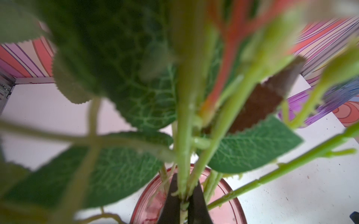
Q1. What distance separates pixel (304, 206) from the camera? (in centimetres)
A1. 33.3cm

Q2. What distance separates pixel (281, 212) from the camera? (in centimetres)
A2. 31.6cm

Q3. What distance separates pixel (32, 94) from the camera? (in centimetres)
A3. 34.5cm

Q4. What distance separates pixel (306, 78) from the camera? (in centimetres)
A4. 66.4cm

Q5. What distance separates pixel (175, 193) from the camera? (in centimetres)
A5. 7.2cm

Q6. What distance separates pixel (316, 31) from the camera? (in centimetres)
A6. 48.0cm

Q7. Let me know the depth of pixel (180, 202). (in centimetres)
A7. 6.8cm

